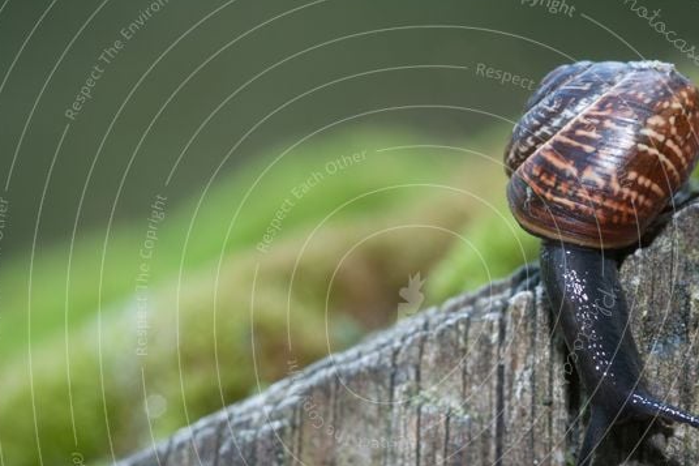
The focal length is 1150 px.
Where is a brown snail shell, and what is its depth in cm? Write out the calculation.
Position in the image: (603, 150)
Edge pixels: (519, 221), (691, 82)
Span in pixels = √((691 − 519)² + (221 − 82)²) = 221 px
True span ≈ 2.0 cm
Depth = focal length × true span / span in pixels = 1150 × 2.0 / 221 = 10.4 cm
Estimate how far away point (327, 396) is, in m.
0.11
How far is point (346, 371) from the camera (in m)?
0.11
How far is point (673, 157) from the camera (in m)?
0.10
